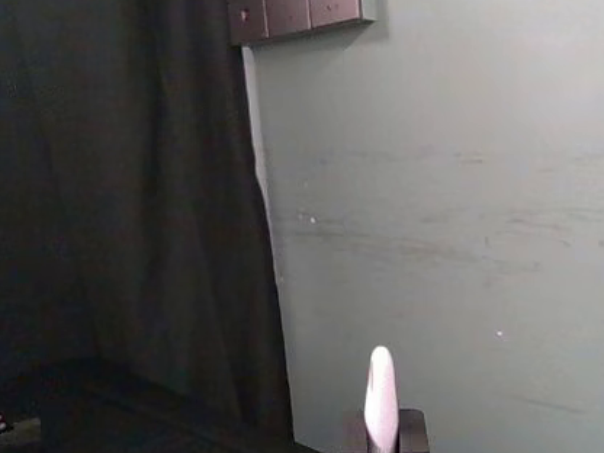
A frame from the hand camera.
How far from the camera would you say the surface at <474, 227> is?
763 mm

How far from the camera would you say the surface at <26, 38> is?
825 mm

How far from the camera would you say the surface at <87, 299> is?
944 mm

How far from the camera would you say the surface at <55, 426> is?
733 mm

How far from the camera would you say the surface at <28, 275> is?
885 mm

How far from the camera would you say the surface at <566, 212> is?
676 mm

